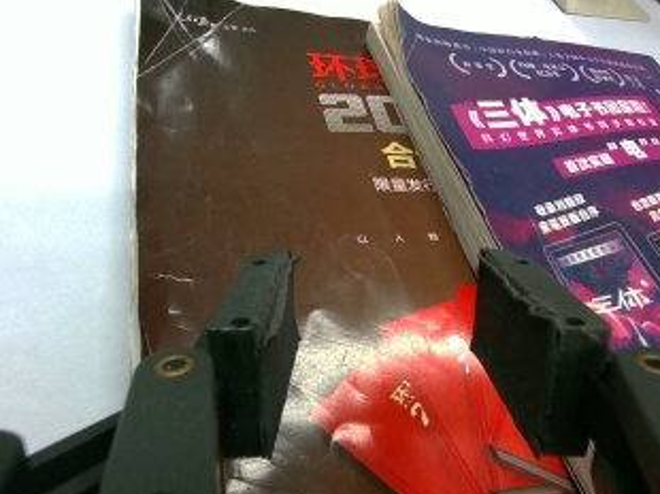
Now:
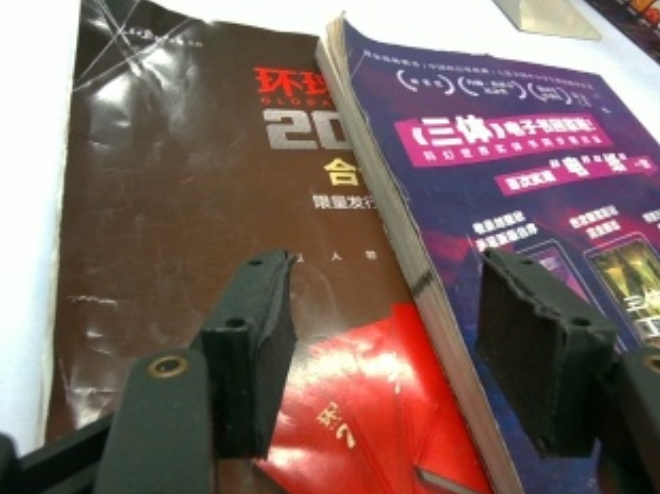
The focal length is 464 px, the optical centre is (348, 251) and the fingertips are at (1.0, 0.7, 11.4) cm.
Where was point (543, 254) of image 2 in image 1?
[606, 237]
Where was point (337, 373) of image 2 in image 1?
[408, 352]
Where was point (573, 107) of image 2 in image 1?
[627, 89]
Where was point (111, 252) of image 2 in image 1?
[185, 232]
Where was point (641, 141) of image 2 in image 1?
out of view
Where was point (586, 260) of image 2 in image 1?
[650, 243]
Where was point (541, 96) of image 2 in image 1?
[594, 79]
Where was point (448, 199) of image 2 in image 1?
[508, 181]
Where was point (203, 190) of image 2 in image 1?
[266, 173]
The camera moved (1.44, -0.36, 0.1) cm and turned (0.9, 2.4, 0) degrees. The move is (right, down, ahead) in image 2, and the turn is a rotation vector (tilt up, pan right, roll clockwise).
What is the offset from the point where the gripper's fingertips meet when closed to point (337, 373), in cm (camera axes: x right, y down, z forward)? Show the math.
Same point in image 1: (408, 352)
Lens distortion: small
With the camera's turn undone = (408, 352) rotated by (-0.9, -2.4, 0) degrees = (389, 359)
Shift in x = 389 − 337 = 52 px
Pixels from centre = 389 − 348 = 41 px
Depth = (focal length × move right − pixels from centre × move ahead) ÷ shift = (464 × 1.44 − 41 × 0.1) ÷ 52 = (668.16 − 4.1) ÷ 52 = 664.06 ÷ 52 = 12.8 cm
Right of the camera = (x − centre x) × depth ÷ focal length = (337 − 348) × 12.8 ÷ 464 = -0.3 cm
Down from the camera = (y − centre y) × depth ÷ focal length = (373 − 251) × 12.8 ÷ 464 = 3.4 cm
Offset = (right, down, depth) − fingertips = (-0.3, 3.4, 12.8) − (1.0, 0.7, 11.4) = (-1.3, 2.7, 1.4) cm
Between the fingers? no
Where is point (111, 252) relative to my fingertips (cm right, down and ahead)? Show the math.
Same point in image 1: (185, 232)
Lens distortion: small
With the camera's turn undone = (185, 232) rotated by (-0.9, -2.4, 0) degrees = (163, 239)
Shift in x = 163 − 111 = 52 px
Pixels from centre = 163 − 348 = -185 px
Depth = (focal length × move right − pixels from centre × move ahead) ÷ shift = (464 × 1.44 − (-185) × 0.1) ÷ 52 = (668.16 − (-18.5)) ÷ 52 = 686.66 ÷ 52 = 13.2 cm
Right of the camera = (x − centre x) × depth ÷ focal length = (111 − 348) × 13.2 ÷ 464 = -6.7 cm
Down from the camera = (y − centre y) × depth ÷ focal length = (252 − 251) × 13.2 ÷ 464 = 0.0 cm
Offset = (right, down, depth) − fingertips = (-6.7, 0.0, 13.2) − (1.0, 0.7, 11.4) = (-7.7, -0.7, 1.8) cm
Between the fingers? no
